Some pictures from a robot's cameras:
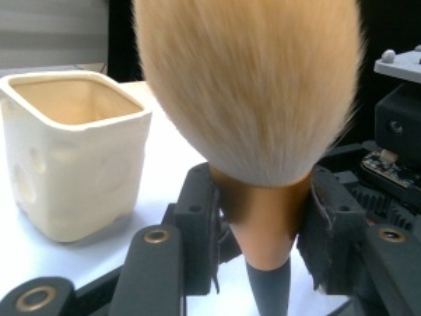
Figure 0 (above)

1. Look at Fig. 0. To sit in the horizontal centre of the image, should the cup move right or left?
right
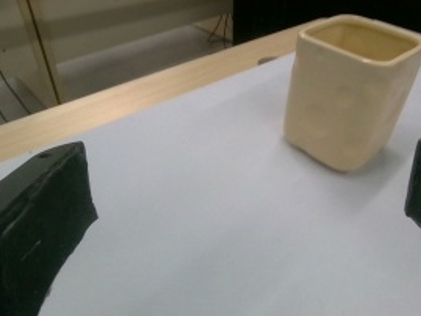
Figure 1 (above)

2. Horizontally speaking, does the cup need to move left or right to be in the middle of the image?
left
